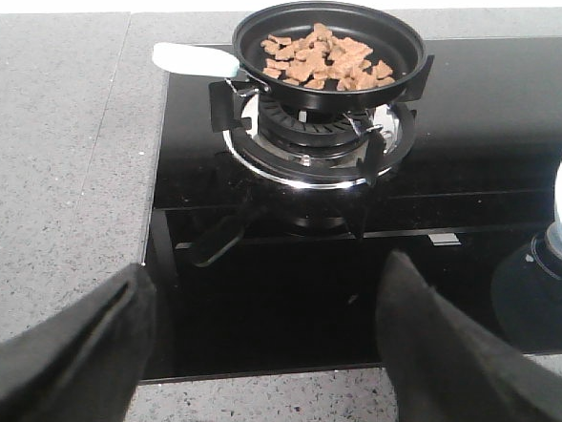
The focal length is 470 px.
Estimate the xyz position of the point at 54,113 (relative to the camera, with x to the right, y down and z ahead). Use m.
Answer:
(-0.228, -0.099, 0.470)

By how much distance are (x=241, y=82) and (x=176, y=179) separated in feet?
0.334

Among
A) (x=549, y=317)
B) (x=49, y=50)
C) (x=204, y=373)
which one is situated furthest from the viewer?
(x=49, y=50)

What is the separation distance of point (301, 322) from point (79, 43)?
458mm

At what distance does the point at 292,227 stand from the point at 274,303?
7.0 cm

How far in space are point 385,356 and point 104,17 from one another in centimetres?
63.7

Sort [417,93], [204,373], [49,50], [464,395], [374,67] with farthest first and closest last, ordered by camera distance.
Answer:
1. [49,50]
2. [417,93]
3. [374,67]
4. [204,373]
5. [464,395]

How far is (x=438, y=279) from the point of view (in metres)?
0.341

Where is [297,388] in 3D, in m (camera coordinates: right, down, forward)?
(0.010, 0.107, 0.288)

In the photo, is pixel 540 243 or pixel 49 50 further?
pixel 49 50

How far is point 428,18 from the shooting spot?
0.646 meters

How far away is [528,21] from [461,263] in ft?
1.543

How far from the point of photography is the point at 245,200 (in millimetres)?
389

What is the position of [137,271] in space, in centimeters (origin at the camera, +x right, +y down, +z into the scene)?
(-3.1, 1.3, 10.3)

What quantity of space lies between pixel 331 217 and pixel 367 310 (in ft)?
0.284

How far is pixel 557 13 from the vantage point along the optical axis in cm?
66.7

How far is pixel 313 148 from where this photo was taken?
0.408m

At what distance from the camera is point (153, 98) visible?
0.492 m

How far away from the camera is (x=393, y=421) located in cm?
27.6

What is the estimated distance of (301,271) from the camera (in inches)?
13.44

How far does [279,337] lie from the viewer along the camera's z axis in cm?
30.6

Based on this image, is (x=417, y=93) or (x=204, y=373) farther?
(x=417, y=93)
